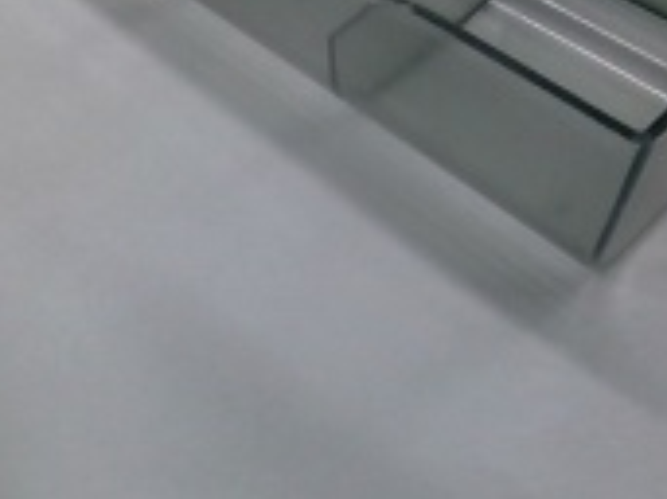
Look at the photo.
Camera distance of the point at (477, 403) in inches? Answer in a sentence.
From the lens, the point at (477, 403) is about 5.8 in away.
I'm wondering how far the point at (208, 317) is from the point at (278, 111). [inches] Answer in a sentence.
Measured in 3D, the distance from the point at (278, 111) to the point at (208, 317) is 2.0 in.
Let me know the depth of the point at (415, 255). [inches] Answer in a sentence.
The depth of the point at (415, 255) is 6.4 in.
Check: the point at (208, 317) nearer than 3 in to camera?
nope
